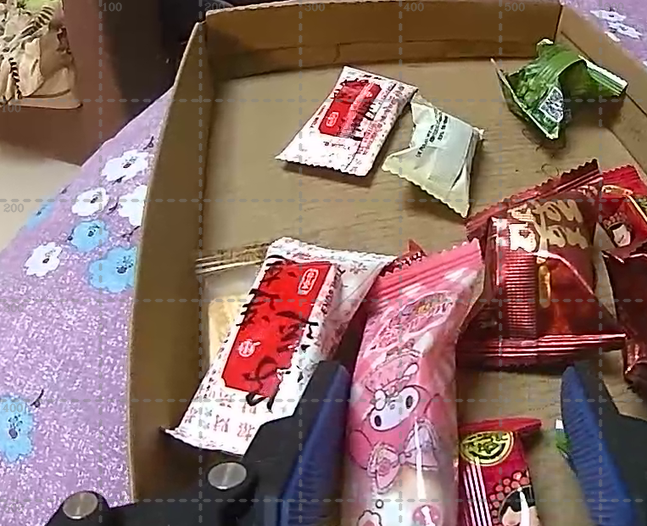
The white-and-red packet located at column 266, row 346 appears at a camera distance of 13.3 cm.
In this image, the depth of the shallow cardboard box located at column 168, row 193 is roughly 17.6 cm.
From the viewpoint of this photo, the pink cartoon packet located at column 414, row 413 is 10.5 cm away.
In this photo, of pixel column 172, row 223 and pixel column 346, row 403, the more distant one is pixel column 172, row 223.
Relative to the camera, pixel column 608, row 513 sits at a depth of 7.1 cm.
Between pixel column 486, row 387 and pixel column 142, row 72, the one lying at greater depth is pixel column 142, row 72.
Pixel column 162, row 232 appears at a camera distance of 16.4 cm.
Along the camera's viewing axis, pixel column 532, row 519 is 10.4 cm out.
